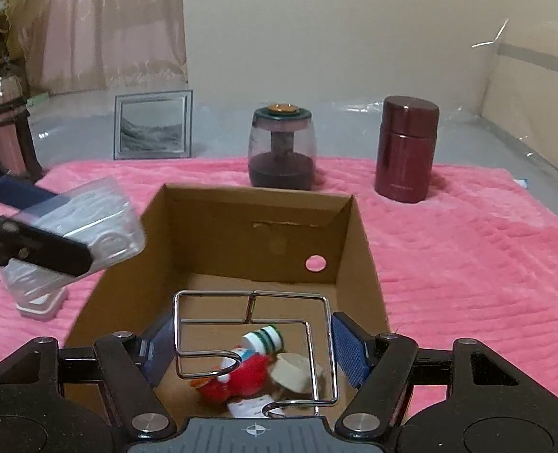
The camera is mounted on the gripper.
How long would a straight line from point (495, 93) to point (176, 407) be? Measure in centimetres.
Straight line: 151.7 cm.
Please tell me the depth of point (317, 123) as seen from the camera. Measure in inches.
I'd say 43.1 in.
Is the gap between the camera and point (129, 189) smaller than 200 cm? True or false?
True
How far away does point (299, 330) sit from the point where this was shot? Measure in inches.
The camera is 15.4 in from point (299, 330).
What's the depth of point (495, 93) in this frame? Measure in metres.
Around 1.210 m.
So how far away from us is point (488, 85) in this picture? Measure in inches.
Around 49.6 in.
